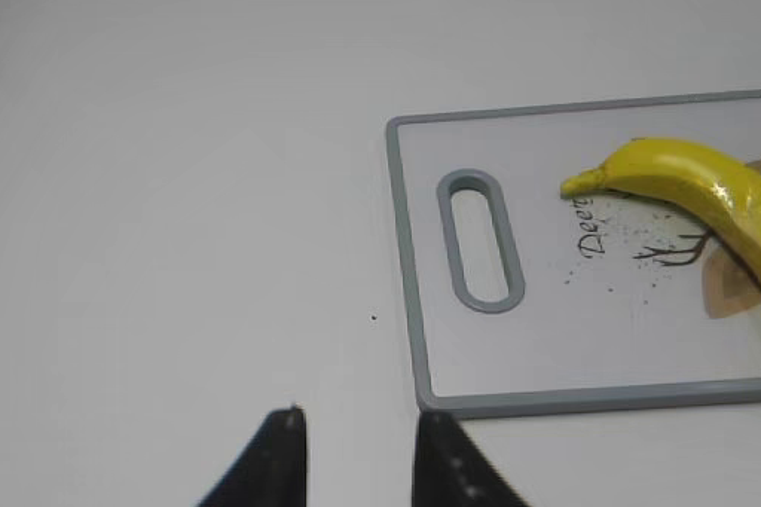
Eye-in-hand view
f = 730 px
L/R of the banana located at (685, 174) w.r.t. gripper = Right.
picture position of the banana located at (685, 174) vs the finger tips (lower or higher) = Higher.
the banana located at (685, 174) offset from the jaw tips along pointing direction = 31 centimetres.
